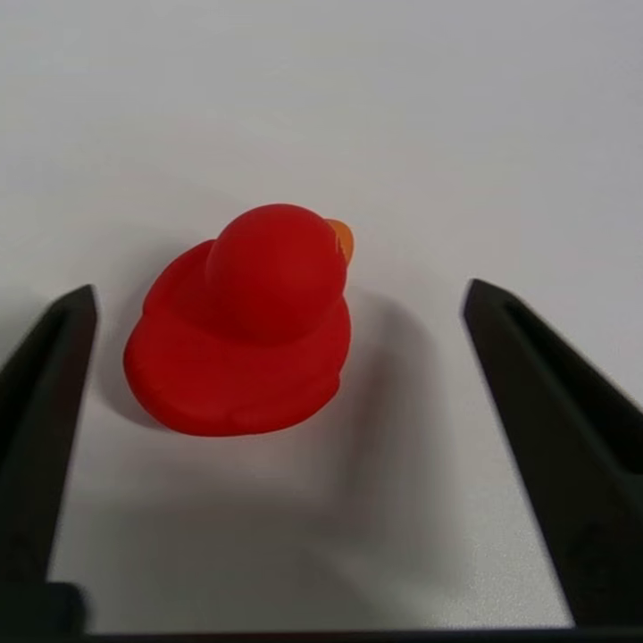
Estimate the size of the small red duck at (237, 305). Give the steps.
Real span ≈ 4.4 cm
Endpoints: (234, 435), (240, 215)
Span in the image = sqrt((240 - 234)^2 + (435 - 215)^2) = 220 px
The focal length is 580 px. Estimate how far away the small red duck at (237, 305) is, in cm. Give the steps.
Depth = focal length * real span / span in the image = 580 * 4.4 / 220 = 11.6 cm
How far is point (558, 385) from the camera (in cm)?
8.9
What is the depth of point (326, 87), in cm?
17.1
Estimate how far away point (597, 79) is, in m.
0.169
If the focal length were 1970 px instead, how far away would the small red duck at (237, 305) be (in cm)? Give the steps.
Depth = focal length * real span / span in the image = 1970 * 4.4 / 220 = 39.4 cm
